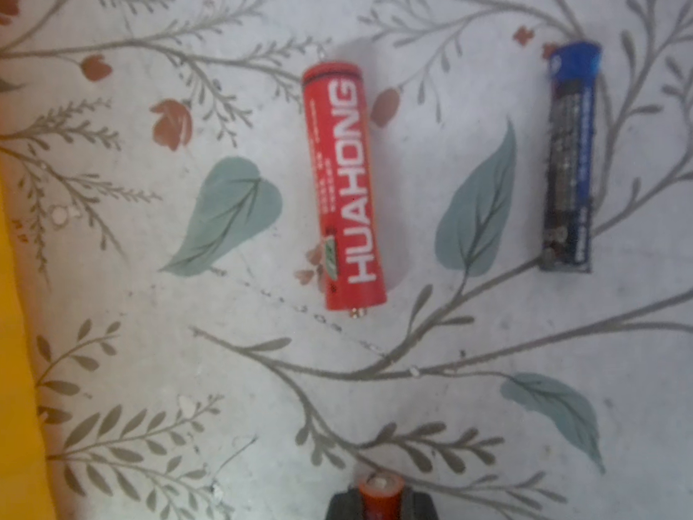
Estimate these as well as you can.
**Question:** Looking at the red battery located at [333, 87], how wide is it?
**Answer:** Around 1.1 centimetres, I'd say.

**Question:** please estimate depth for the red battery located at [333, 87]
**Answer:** Its depth is about 8.5 centimetres.

